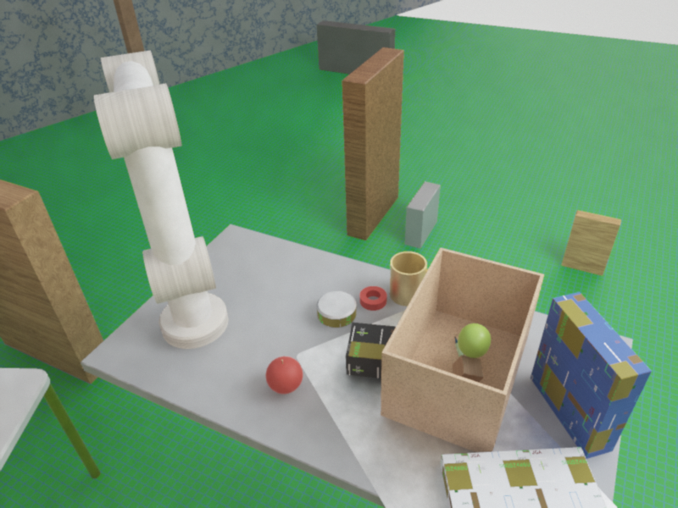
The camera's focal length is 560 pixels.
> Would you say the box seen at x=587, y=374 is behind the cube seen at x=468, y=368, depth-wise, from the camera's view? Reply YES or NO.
NO
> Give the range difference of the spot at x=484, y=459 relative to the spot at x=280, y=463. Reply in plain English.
Estimated -0.791 meters.
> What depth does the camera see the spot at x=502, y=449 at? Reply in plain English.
Close to 0.947 meters.
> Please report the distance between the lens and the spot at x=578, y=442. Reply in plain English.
It's about 0.939 meters away.
